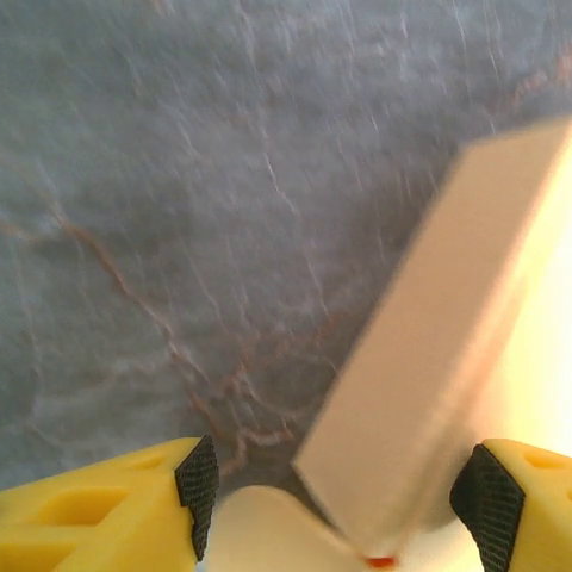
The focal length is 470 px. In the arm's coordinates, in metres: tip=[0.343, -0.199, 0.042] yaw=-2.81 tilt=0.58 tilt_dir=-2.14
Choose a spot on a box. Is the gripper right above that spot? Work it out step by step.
Box: at (439, 346)
Where the gripper would land: (289, 410)
Error right in the image ≈ 0.020 m
Error up in the image ≈ 0.023 m
Image right, in the arm's axes = (cos(yaw), sin(yaw)) = (cos(-2.81), sin(-2.81)) = (-0.946, -0.326)
Image up, in the arm's axes = (-sin(yaw), cos(yaw)) = (0.326, -0.946)
Move = error right × image right + error up × image up = 0.020 × (-0.946, -0.326) + 0.023 × (0.326, -0.946) = (-0.011, -0.028) m
Target = tip + move = (0.343, -0.199) + (-0.011, -0.028) = (0.332, -0.227) m
Distance to move = √((-0.011)² + (-0.028)²) = 0.030 m
Lined up (within 0.02 m)? 0.030 ≥ 0.02, so no
